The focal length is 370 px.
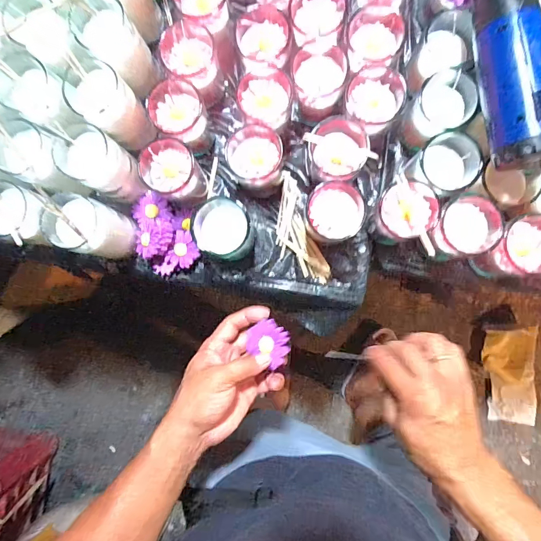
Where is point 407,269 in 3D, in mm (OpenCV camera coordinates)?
(194, -1, 523)

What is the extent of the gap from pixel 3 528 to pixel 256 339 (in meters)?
1.142

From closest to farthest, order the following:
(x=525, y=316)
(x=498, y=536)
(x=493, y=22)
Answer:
(x=498, y=536)
(x=493, y=22)
(x=525, y=316)

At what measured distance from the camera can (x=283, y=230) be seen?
0.529 m

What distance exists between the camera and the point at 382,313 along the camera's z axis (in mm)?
1236

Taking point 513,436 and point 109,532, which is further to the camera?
point 513,436

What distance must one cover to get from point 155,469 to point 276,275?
283mm

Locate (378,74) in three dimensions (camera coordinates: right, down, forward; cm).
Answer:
(13.5, -24.4, 46.0)

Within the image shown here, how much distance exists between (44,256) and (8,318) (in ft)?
0.484

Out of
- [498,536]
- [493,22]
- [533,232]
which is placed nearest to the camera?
[498,536]

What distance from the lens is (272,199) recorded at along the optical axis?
0.543 metres

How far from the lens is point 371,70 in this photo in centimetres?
46.1

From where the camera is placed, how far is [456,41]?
18.40 inches

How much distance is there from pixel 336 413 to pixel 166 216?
0.940 meters

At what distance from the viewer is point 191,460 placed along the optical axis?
0.367 meters

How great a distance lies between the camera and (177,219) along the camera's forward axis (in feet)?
1.767

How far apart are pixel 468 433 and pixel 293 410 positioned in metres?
0.934

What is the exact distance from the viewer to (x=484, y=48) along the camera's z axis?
0.400m

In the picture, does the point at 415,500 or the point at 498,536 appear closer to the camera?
the point at 498,536

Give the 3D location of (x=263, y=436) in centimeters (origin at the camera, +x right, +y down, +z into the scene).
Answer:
(-1.0, 23.9, 53.1)

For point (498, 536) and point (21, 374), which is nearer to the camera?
point (498, 536)

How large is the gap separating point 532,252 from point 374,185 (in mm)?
213

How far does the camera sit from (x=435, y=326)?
120.1 centimetres
